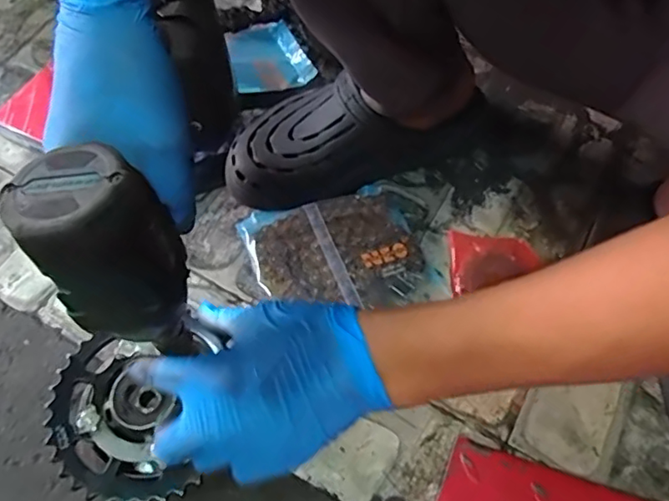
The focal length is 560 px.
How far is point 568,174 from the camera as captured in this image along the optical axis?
574 mm

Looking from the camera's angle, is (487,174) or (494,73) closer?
(487,174)

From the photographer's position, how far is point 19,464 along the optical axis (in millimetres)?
425

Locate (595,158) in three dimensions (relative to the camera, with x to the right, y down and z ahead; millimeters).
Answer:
(263, -95, 582)

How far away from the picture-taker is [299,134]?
52.3 centimetres

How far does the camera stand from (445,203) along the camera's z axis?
1.800 feet

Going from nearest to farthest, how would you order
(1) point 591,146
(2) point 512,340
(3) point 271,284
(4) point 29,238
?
1. (4) point 29,238
2. (2) point 512,340
3. (3) point 271,284
4. (1) point 591,146

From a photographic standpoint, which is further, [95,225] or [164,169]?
[164,169]

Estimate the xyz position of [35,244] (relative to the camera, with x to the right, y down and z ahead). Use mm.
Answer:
(-129, -3, 234)

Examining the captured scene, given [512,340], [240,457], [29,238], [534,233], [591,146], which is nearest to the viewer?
[29,238]

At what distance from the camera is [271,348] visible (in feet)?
1.044

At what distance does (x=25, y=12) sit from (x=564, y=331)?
2.440 feet

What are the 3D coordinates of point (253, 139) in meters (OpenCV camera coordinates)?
(-0.079, -0.107, 0.530)

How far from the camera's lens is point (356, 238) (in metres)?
0.507

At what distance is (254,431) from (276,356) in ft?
0.149

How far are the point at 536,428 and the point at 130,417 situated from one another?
304mm

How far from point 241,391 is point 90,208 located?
0.131 meters

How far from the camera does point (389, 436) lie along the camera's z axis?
44.3 centimetres

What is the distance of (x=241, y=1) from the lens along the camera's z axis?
0.710 metres

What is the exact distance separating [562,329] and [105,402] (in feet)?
1.003

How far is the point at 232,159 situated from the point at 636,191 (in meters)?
0.379

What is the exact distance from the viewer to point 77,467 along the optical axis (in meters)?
0.372

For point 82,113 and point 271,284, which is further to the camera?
point 271,284
